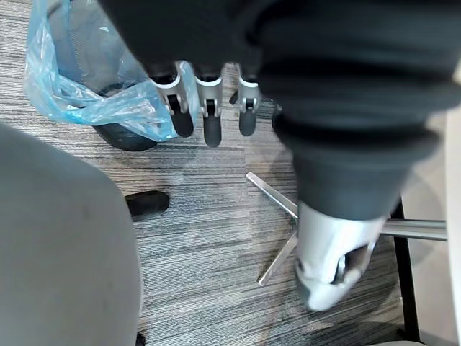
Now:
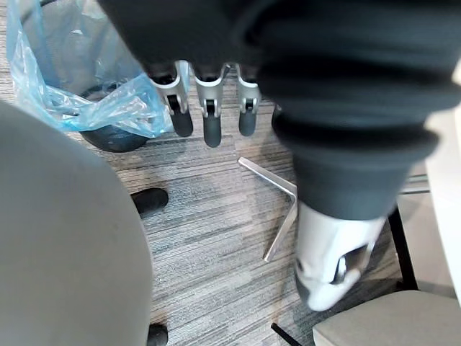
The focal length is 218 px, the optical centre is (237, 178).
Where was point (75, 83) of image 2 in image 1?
[97, 78]
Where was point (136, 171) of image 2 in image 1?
[142, 172]
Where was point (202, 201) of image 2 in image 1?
[203, 211]
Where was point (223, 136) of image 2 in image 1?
[234, 149]
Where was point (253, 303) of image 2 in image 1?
[240, 328]
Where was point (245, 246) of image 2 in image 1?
[241, 265]
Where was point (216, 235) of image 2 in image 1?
[212, 248]
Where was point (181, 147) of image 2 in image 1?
[190, 154]
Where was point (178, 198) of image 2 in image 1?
[179, 205]
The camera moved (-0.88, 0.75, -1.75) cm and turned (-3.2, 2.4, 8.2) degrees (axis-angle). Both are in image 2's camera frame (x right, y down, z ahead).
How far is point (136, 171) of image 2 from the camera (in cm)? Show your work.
Match in image 1: (142, 172)
Lens distortion: small
With the camera's turn undone = (142, 172) rotated by (3.2, -2.4, -8.2) degrees = (130, 174)
Shift in x = 130 - 136 = -6 px, too small to triangulate
Depth ≈ 57.0 cm
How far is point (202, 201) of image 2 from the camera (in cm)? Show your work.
Match in image 1: (203, 211)
Lens distortion: small
With the camera's turn undone = (203, 211) rotated by (3.2, -2.4, -8.2) degrees = (198, 204)
Shift in x = 198 - 202 = -4 px, too small to triangulate
Depth ≈ 63.1 cm
